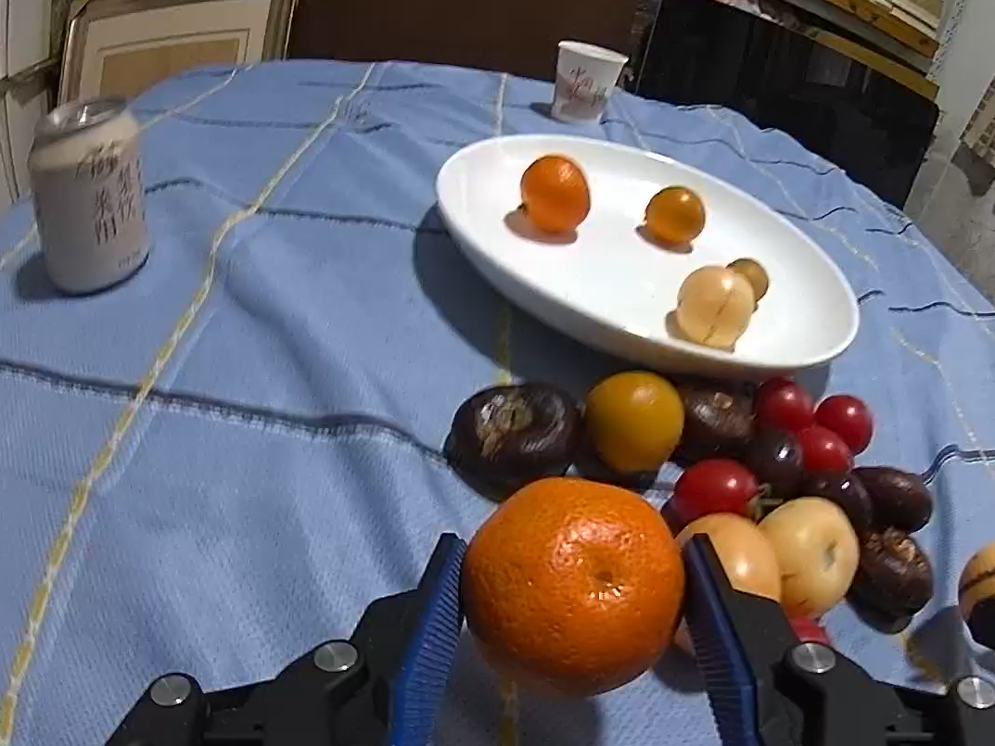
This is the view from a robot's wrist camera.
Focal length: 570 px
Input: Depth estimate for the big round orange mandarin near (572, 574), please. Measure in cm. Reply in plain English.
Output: Seen from the camera, the big round orange mandarin near (572, 574) lies at a depth of 9.9 centimeters.
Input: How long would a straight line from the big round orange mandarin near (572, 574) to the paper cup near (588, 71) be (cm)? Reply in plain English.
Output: The Euclidean distance from the big round orange mandarin near (572, 574) to the paper cup near (588, 71) measures 54.0 centimeters.
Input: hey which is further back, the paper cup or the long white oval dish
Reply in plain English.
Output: Ranking the paper cup and the long white oval dish by depth, the farther comes out as the paper cup.
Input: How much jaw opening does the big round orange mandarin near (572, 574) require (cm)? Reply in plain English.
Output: The big round orange mandarin near (572, 574) has a width of 4.3 centimeters.
